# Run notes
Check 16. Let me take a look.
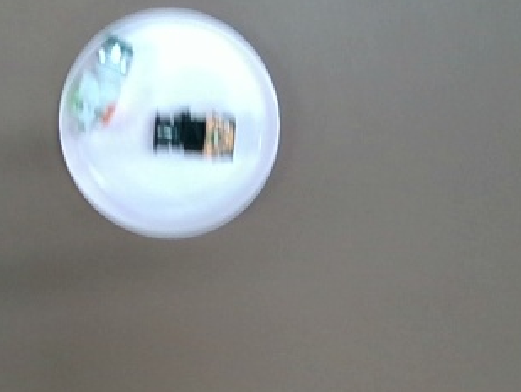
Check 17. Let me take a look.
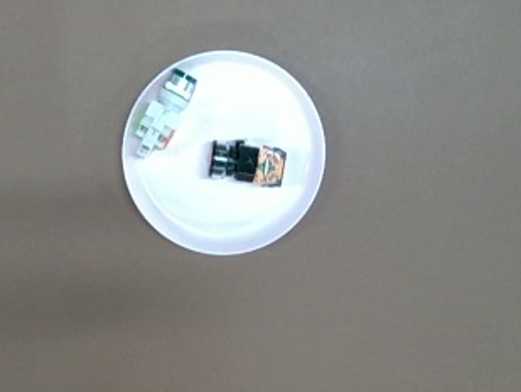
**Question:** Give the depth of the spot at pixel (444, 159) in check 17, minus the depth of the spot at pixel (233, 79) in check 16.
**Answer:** 8.3 cm.

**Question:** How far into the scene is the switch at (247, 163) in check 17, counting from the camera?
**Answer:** 59.3 cm.

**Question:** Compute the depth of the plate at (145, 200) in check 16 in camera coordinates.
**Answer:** 56.6 cm.

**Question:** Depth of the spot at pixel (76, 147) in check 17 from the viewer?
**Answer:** 60.0 cm.

